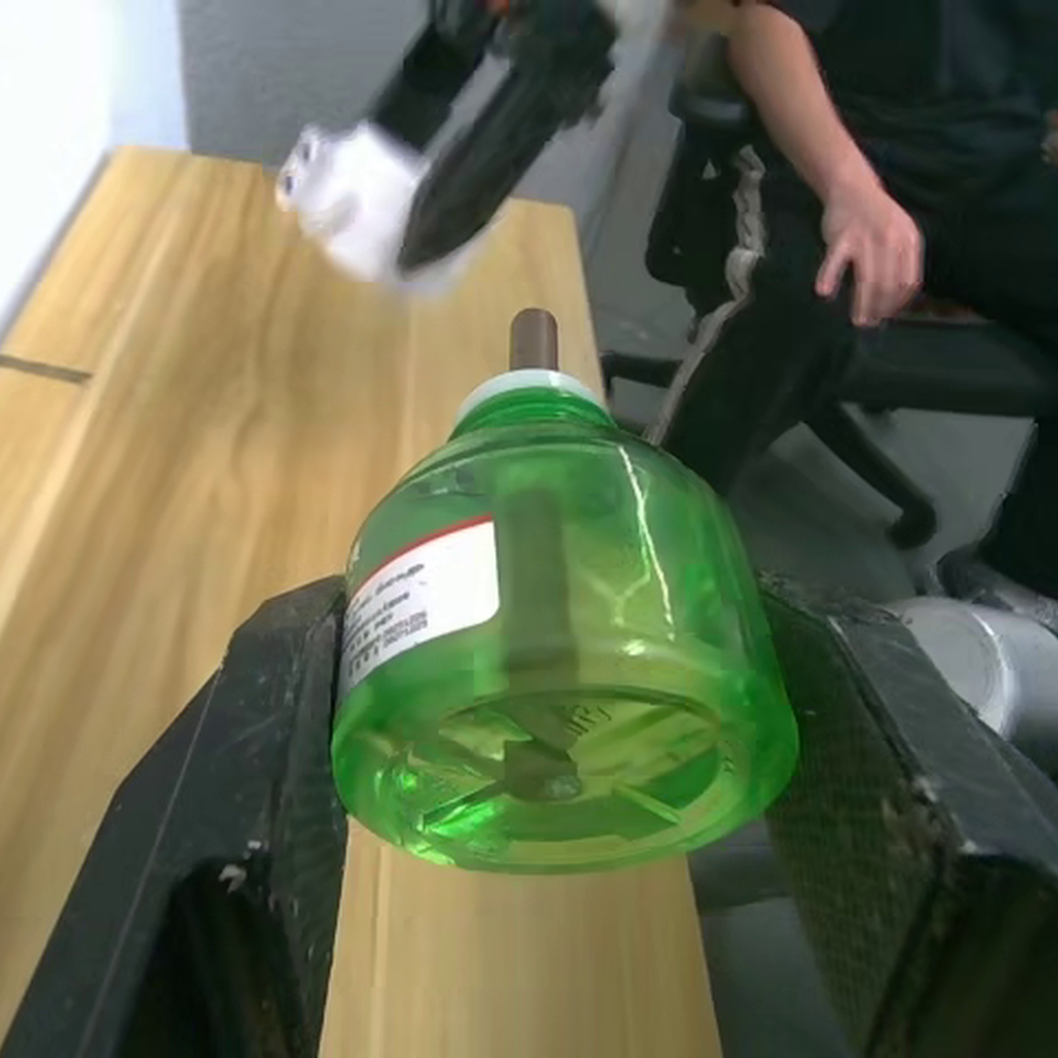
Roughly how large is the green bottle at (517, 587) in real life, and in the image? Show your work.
Real size ≈ 5.5 cm
Endpoints: (465, 405), (599, 869)
Size in the image = sqrt((599 - 465)^2 + (869 - 405)^2) = 483 px
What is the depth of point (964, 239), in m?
0.924
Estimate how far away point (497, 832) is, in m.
0.087
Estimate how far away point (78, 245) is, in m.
0.474
